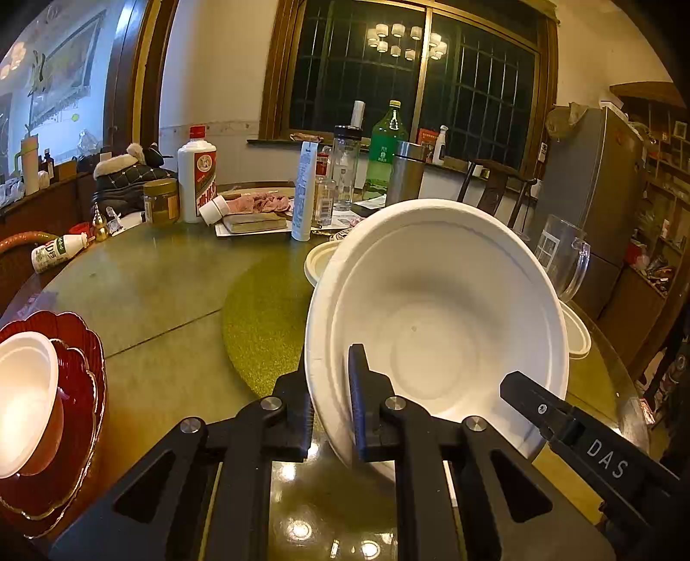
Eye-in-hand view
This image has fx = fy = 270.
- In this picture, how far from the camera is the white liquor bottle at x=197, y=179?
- 40.7 centimetres.
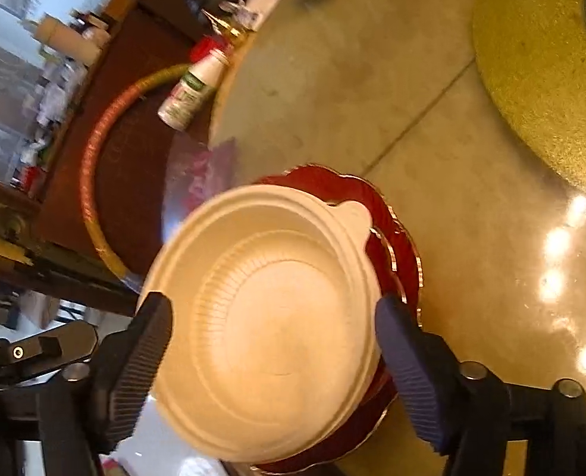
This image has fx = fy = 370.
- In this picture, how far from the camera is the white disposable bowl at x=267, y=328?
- 22.0 centimetres.
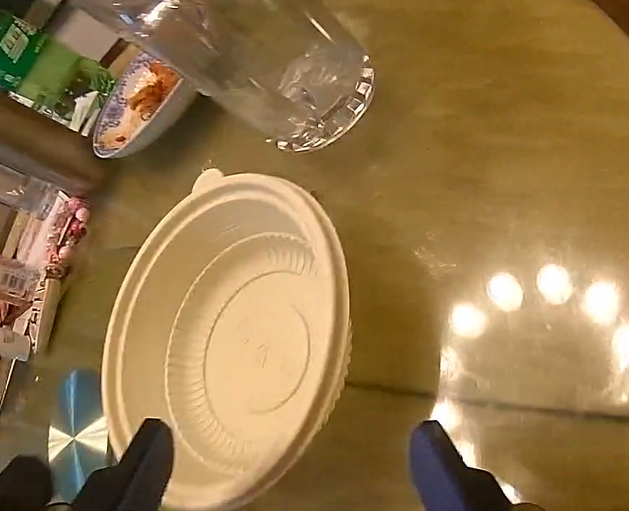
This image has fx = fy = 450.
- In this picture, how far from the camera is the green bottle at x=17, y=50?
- 47.0 centimetres.
